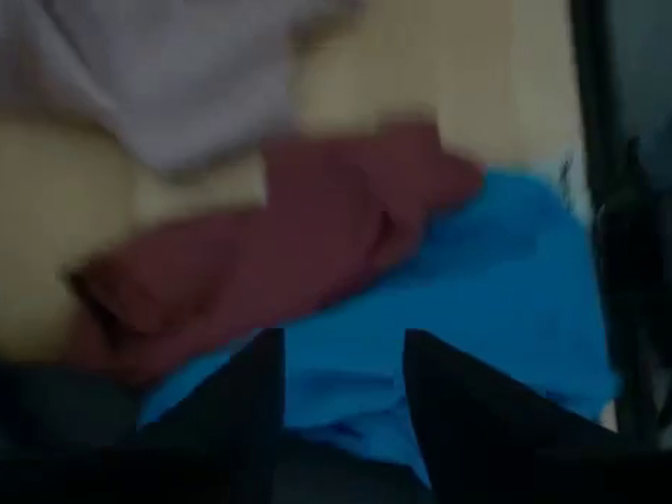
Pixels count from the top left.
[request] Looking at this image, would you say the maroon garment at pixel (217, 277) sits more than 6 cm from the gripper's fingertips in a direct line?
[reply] yes
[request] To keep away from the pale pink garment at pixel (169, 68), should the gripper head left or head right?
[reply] right
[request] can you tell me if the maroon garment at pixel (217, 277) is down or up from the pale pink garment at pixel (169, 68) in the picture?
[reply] down
